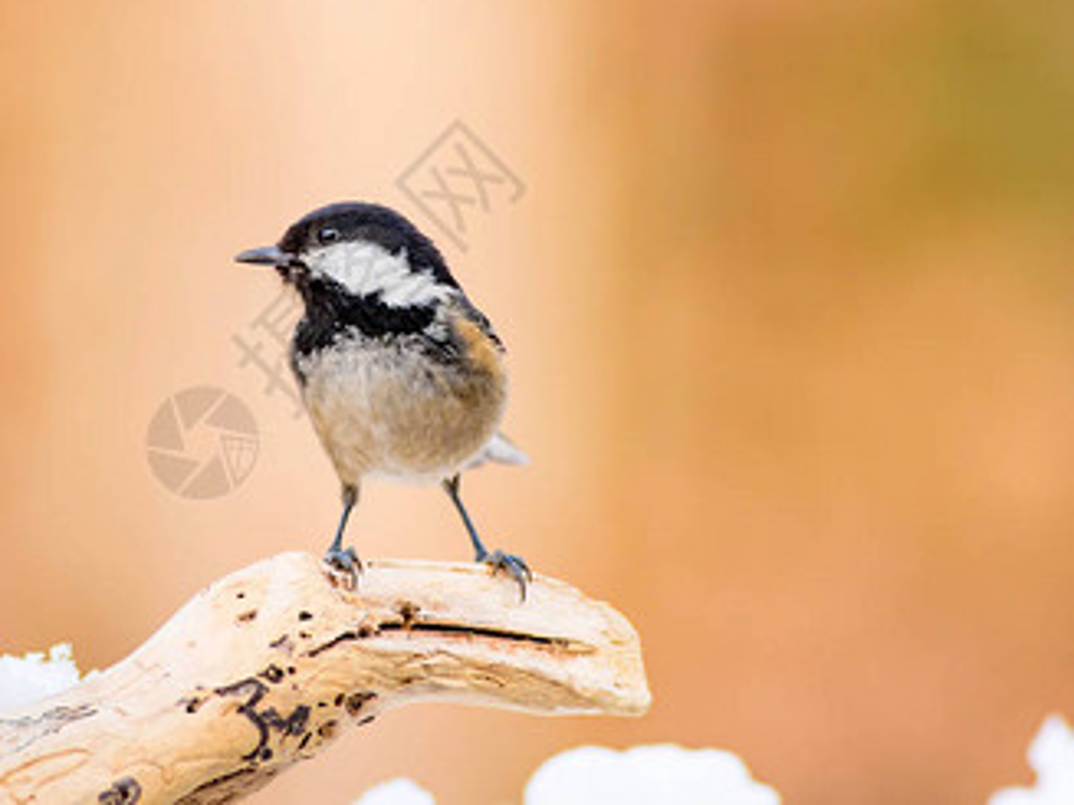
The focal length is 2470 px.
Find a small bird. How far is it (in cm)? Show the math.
Position in the image: (392, 363)
Opposite edges: (330, 208), (520, 596)
Span in the image = sqrt((520 - 330)^2 + (596 - 208)^2) = 432 px
Real span ≈ 8.2 cm
Distance from the camera = focal length * real span / span in the image = 2470 * 8.2 / 432 = 46.9 cm
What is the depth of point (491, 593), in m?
0.47
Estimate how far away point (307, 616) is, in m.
0.44
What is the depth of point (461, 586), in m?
0.47
